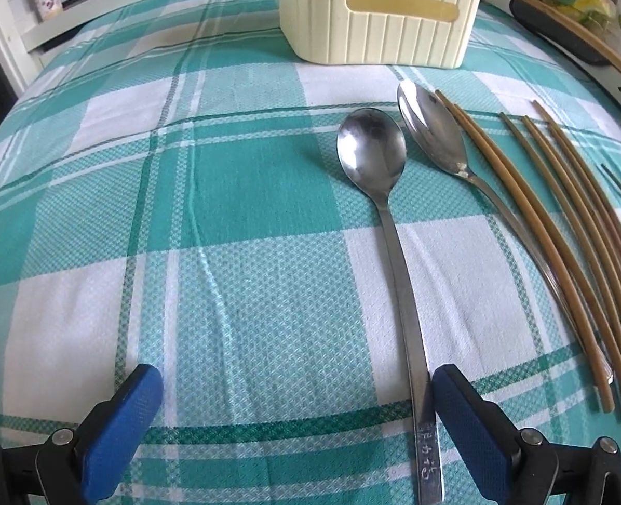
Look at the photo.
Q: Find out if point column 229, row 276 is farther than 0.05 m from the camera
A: yes
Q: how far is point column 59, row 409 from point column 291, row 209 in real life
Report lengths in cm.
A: approx. 13.9 cm
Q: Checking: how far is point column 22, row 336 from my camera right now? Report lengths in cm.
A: approx. 10.7 cm
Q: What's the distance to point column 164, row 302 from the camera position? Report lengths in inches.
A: approx. 4.8 in
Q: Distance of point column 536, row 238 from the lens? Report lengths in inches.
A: approx. 5.7 in
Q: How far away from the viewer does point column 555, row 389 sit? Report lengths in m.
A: approx. 0.101 m
